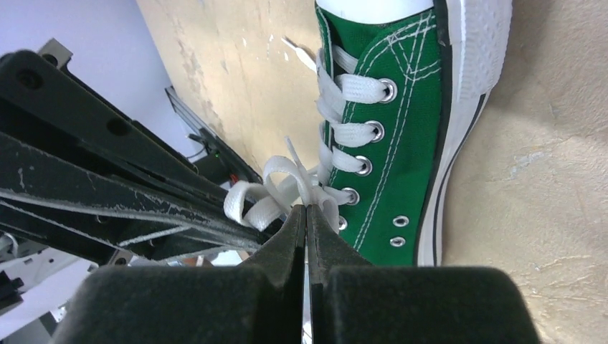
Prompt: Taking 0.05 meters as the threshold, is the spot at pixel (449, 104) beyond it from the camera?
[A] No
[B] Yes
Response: [B] Yes

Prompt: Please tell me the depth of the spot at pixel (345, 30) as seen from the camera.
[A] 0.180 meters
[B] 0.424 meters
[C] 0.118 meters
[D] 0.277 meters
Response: [C] 0.118 meters

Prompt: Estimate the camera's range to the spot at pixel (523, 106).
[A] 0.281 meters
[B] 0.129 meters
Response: [B] 0.129 meters

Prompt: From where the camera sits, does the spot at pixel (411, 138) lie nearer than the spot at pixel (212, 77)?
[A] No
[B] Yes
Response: [B] Yes

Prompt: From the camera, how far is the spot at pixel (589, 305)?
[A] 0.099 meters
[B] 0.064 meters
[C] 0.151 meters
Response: [C] 0.151 meters

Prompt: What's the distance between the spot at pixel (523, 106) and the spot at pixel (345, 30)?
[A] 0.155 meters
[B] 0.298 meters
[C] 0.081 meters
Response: [C] 0.081 meters

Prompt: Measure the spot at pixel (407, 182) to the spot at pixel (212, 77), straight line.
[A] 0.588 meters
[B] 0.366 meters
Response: [B] 0.366 meters

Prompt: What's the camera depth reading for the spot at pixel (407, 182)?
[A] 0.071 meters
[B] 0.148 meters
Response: [B] 0.148 meters

